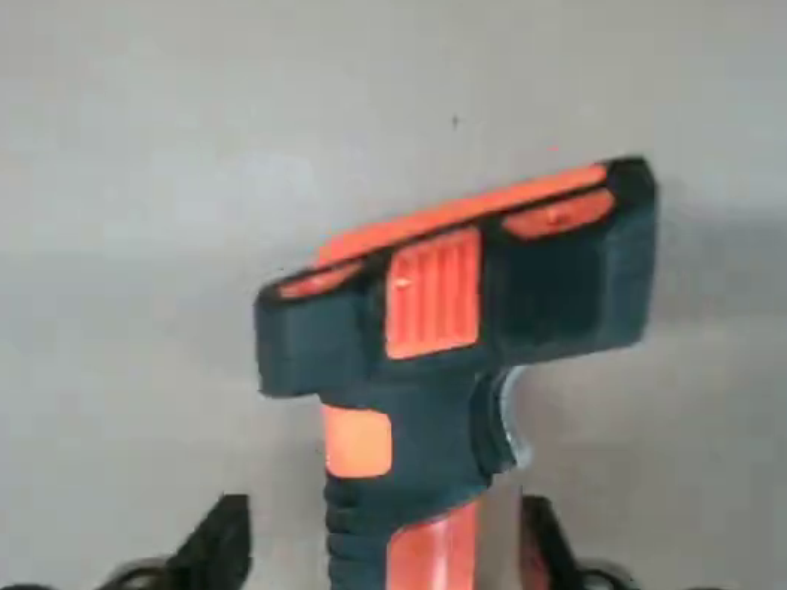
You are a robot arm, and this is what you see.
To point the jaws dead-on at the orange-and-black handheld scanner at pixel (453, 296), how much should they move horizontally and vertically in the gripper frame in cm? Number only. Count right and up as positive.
[1.6, 6.0]

